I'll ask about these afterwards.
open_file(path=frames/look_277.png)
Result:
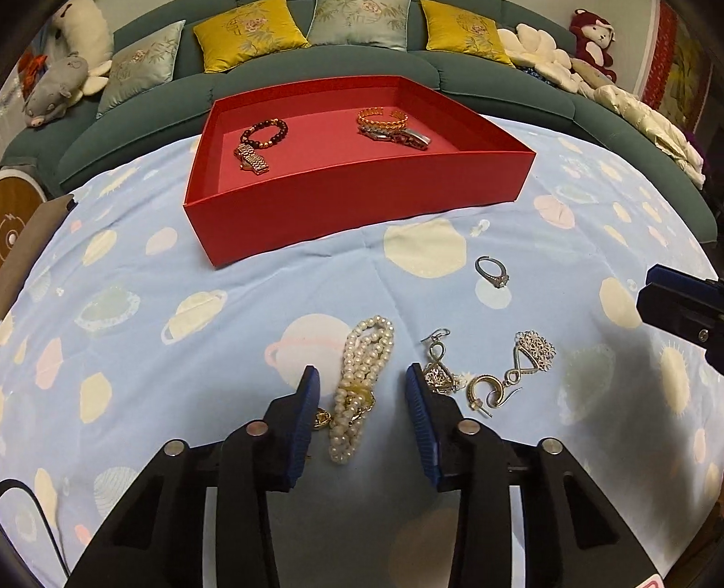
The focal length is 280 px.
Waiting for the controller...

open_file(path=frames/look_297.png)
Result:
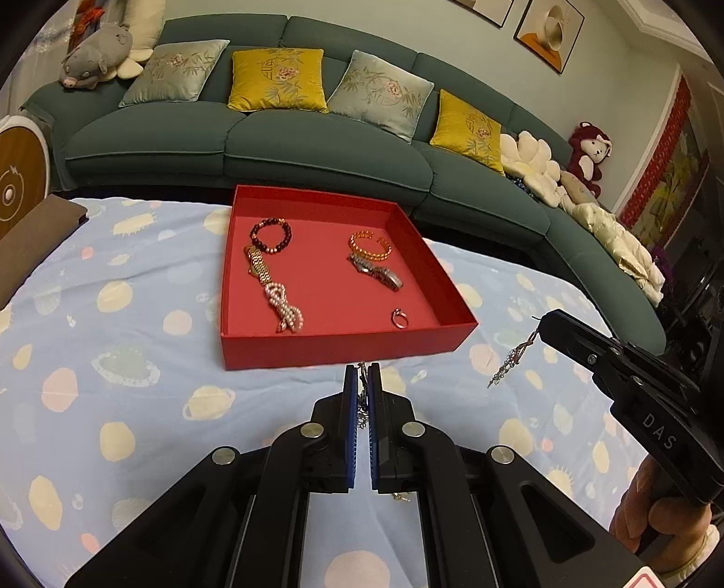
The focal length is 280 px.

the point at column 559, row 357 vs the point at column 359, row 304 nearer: the point at column 359, row 304
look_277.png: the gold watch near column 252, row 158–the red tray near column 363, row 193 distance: 13.4 centimeters
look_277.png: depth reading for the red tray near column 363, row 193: 15.5 centimeters
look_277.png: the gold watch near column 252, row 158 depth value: 22.0 centimeters
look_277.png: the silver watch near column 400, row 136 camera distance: 25.0 centimeters
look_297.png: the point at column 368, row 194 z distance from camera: 90.8 centimeters
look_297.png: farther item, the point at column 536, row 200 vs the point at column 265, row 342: the point at column 536, row 200
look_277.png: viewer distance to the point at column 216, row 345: 13.0 centimeters
